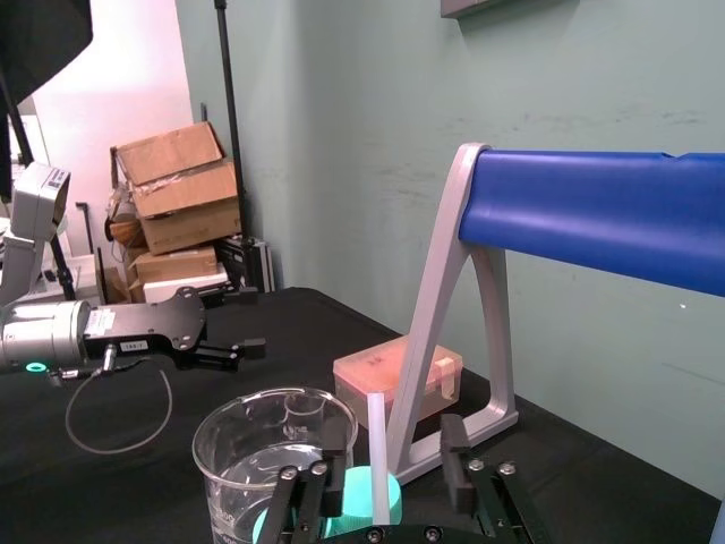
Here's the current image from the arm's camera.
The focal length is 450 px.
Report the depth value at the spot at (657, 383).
The z-distance from the camera to the spot at (657, 383) is 63.4 centimetres.

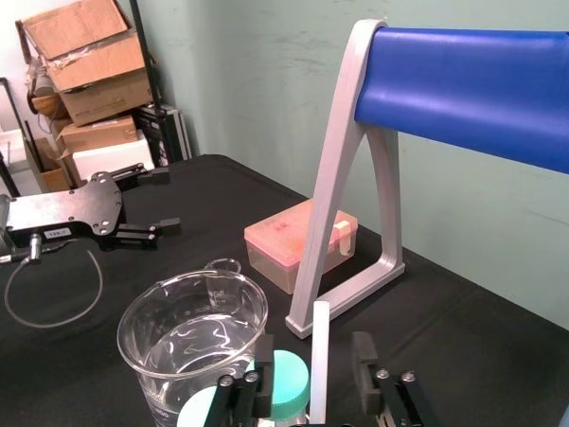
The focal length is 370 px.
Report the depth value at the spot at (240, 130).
The z-distance from the camera to the spot at (240, 130) is 132.9 centimetres.

